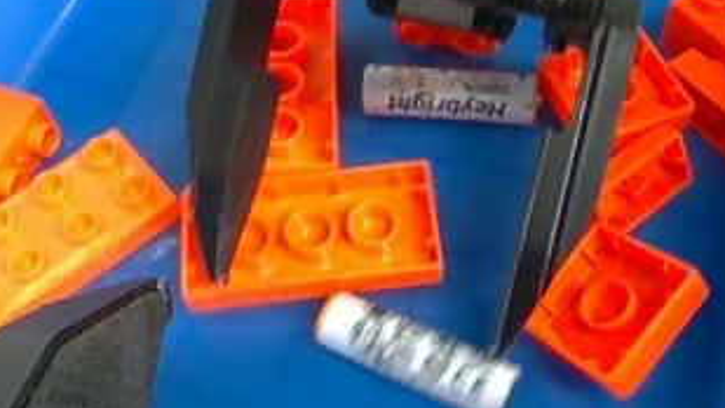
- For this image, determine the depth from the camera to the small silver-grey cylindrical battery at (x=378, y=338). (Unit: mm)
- about 204 mm
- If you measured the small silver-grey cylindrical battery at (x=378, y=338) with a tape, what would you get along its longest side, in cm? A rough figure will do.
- about 5 cm
